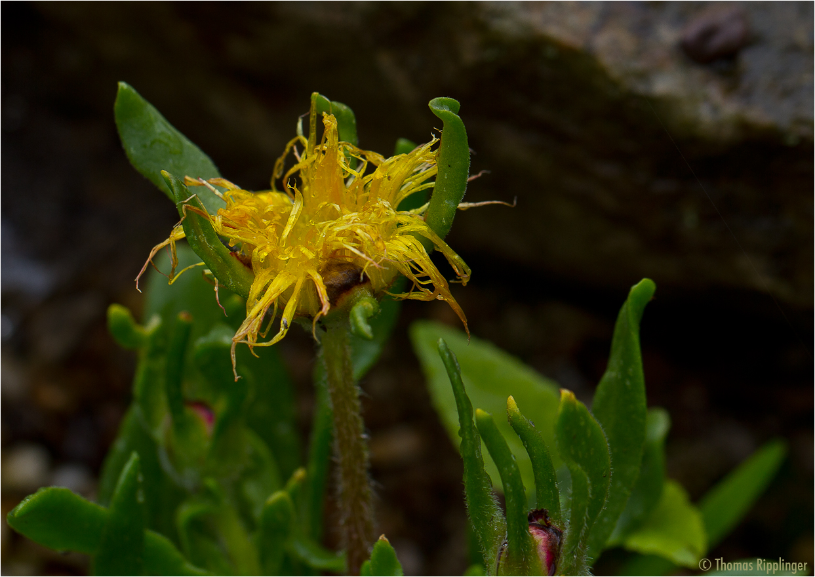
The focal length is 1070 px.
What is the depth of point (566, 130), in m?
0.223
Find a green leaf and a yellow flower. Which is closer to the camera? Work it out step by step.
Green leaf: at (621, 411), depth ≈ 16.8 cm
Yellow flower: at (331, 230), depth ≈ 14.7 cm
Compare the depths: 14.7 < 16.8
Closer: yellow flower
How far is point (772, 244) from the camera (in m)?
0.217
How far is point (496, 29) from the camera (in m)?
0.218
